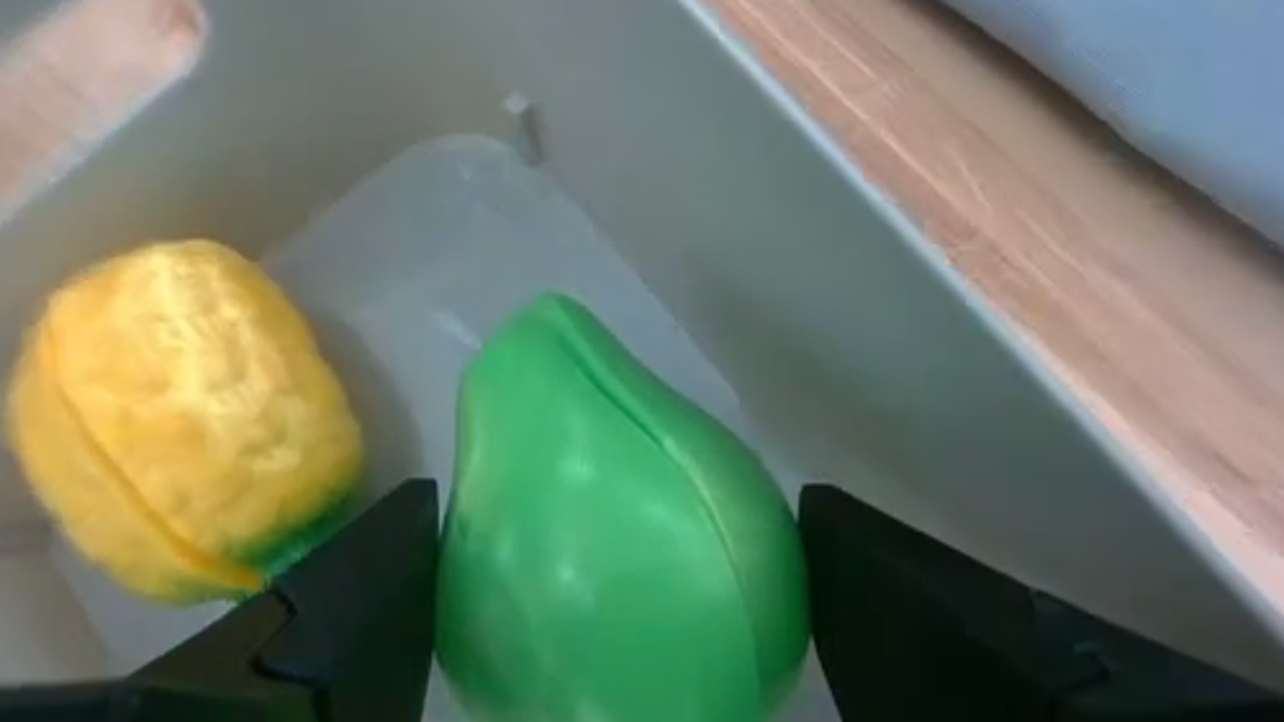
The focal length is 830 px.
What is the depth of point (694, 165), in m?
0.109
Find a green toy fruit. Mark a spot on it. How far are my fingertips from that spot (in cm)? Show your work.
Where the fingertips would meet: at (638, 531), depth ~ 11.0 cm
Green toy fruit: at (620, 625), depth ~ 8.9 cm
Ahead = object depth - fingertip depth = 8.9 - 11.0 = -2.1 cm
Right of the fingertips ~ -0.4 cm
Down from the fingertips ~ 0.6 cm
Straight-line distance = sqrt(ahead**2 + right**2 + down**2) = sqrt((-2.1)**2 + (-0.4)**2 + 0.6**2) = 2.2 cm
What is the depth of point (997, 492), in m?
0.096
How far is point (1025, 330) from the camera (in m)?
0.148
